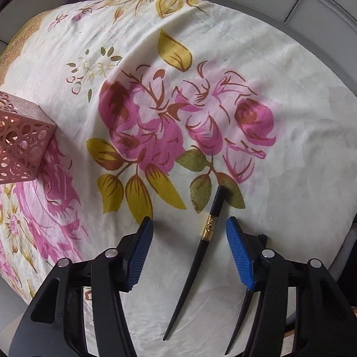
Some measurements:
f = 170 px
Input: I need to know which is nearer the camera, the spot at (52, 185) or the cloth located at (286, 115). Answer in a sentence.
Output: That would be the cloth located at (286, 115).
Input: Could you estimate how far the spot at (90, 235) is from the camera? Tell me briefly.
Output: 5 in.
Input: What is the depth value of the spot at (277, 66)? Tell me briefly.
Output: Around 4 in.
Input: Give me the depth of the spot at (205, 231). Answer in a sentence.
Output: That's 5 in.
